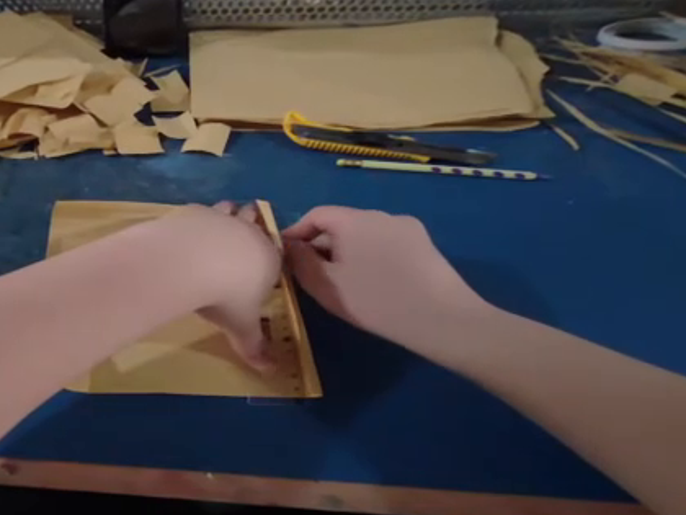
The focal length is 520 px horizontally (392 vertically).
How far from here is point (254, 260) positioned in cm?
28.2

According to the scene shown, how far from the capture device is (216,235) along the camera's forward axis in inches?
10.10

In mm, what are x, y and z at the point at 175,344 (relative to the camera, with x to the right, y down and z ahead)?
(-98, 73, 316)

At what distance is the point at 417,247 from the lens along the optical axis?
331 millimetres

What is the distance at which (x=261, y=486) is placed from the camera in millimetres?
288

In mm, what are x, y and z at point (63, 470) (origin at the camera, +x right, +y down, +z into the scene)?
(-144, 158, 256)

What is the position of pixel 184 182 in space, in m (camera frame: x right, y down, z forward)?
(-0.121, -0.082, 0.416)

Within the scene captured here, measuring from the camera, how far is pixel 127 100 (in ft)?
1.452

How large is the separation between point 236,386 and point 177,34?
51.3 centimetres

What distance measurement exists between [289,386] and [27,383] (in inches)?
6.70

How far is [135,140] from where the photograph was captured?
16.82 inches

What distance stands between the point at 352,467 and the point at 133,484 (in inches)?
4.63

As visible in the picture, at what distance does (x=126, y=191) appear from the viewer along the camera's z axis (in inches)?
15.56

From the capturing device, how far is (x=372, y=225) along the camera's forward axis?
33.2 cm

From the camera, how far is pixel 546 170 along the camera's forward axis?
1.689ft
